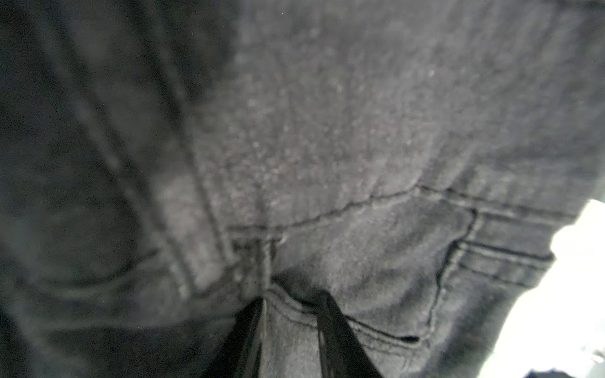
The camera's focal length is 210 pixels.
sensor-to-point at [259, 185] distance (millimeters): 80
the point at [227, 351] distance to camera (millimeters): 62
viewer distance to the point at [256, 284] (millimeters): 91
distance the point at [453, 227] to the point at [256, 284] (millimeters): 87
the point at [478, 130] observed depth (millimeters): 74
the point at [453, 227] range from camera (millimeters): 90
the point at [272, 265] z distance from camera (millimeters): 91
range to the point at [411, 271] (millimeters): 105
